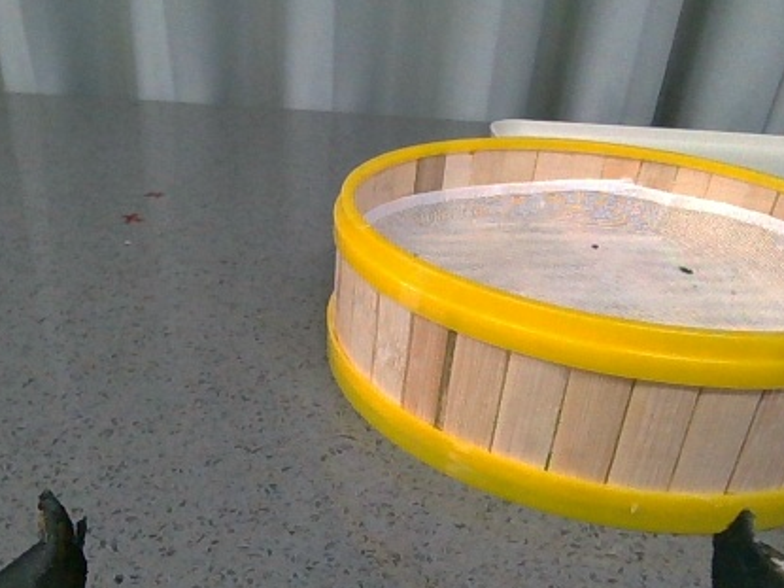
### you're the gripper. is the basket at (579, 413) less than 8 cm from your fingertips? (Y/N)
N

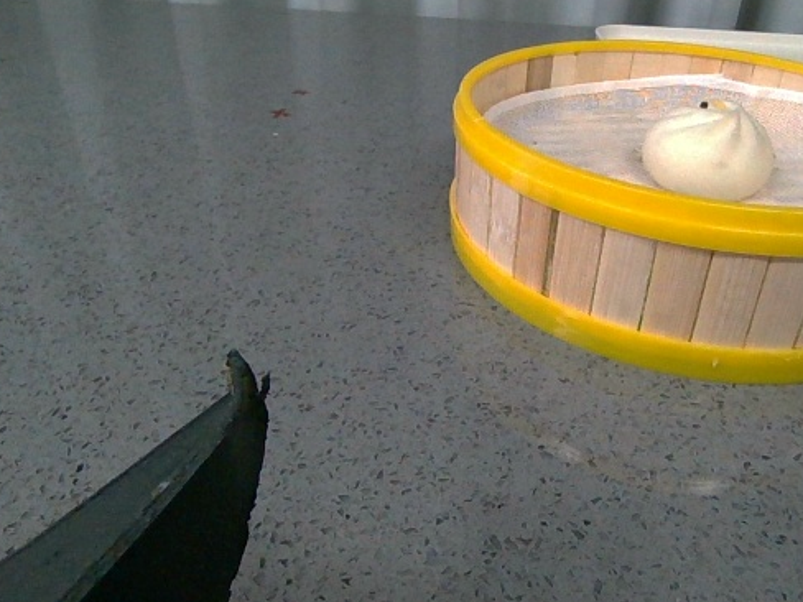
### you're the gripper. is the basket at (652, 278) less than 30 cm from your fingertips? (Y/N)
Y

